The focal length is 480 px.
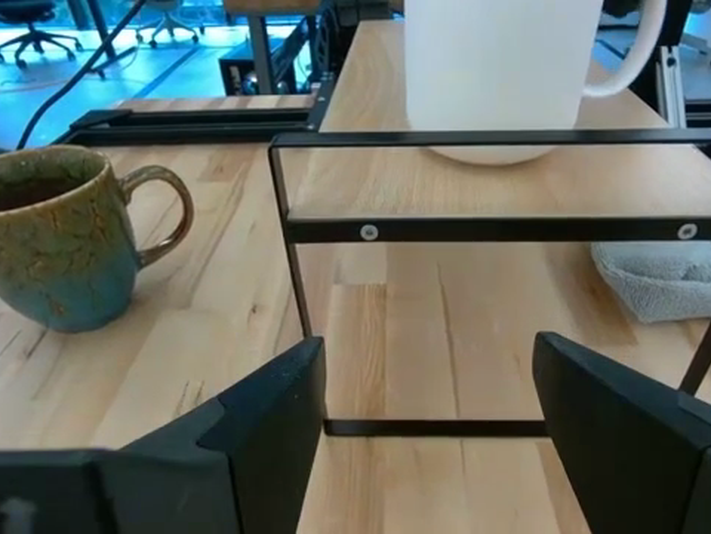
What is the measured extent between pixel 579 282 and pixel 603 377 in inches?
13.51

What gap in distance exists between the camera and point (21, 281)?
318mm

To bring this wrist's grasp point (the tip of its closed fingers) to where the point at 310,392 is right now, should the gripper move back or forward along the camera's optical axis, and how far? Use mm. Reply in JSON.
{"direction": "back", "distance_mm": 18}

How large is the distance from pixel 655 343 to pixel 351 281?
0.235 metres

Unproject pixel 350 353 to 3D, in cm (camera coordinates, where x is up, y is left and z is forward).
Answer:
(-6.2, 0.3, 34.2)

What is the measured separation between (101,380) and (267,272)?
5.90 inches

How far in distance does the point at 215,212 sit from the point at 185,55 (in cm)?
413.4

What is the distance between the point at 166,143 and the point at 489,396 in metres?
0.546

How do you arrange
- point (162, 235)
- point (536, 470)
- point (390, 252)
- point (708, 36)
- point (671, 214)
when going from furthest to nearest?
1. point (708, 36)
2. point (162, 235)
3. point (390, 252)
4. point (536, 470)
5. point (671, 214)

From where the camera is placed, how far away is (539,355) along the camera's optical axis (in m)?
0.101

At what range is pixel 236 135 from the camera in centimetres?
64.9

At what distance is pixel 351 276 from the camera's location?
41.3 cm

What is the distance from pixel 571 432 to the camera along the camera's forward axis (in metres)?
0.086

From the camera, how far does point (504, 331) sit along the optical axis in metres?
0.350

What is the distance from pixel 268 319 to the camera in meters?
0.375

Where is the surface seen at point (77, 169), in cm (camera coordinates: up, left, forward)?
(7.2, 20.6, 36.7)

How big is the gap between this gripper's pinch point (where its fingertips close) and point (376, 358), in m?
0.232

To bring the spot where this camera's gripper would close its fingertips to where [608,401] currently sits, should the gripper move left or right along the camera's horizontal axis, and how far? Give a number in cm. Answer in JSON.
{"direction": "right", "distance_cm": 2.4}

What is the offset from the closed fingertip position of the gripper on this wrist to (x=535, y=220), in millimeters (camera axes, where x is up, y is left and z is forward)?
(40, -59, 88)

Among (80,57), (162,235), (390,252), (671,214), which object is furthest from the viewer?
(80,57)

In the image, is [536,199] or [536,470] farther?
[536,470]

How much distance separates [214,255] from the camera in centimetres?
44.7

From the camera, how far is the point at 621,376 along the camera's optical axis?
7.9 cm

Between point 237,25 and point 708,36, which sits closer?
point 708,36

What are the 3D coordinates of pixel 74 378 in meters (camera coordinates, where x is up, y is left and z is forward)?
(-0.077, 0.192, 0.337)

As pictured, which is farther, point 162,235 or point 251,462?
point 162,235

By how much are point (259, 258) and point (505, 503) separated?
286mm
